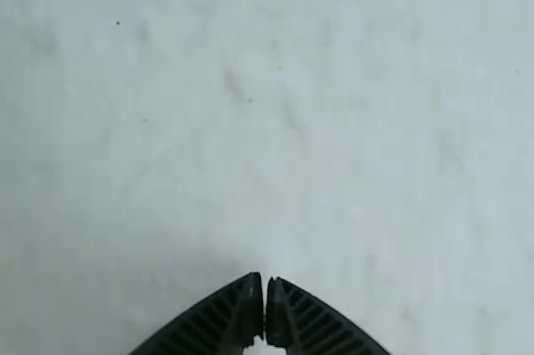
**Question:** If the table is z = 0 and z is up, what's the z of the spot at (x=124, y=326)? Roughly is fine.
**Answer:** Its height is 0 millimetres.

